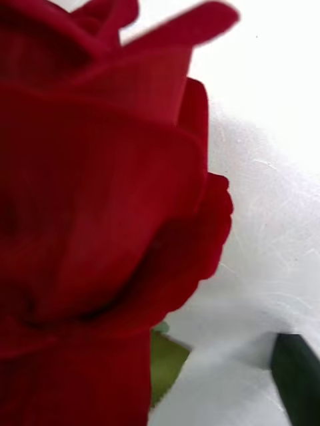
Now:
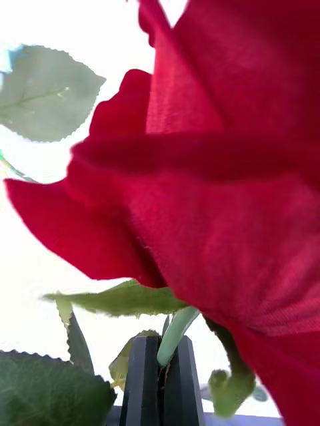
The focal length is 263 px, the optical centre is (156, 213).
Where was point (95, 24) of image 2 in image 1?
out of view
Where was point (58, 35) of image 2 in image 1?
out of view
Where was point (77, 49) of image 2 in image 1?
out of view
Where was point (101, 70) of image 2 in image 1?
out of view
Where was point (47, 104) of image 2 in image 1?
out of view
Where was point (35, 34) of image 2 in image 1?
out of view
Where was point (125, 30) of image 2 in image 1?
out of view
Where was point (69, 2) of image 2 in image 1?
out of view
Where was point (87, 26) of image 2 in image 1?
out of view
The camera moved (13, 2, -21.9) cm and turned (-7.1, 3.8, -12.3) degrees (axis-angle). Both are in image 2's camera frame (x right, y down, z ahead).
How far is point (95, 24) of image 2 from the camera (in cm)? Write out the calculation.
In image 1: out of view, so can't triangulate
Estimated depth ≈ 24.6 cm
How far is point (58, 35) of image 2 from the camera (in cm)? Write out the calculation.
In image 1: out of view, so can't triangulate
Estimated depth ≈ 25.0 cm
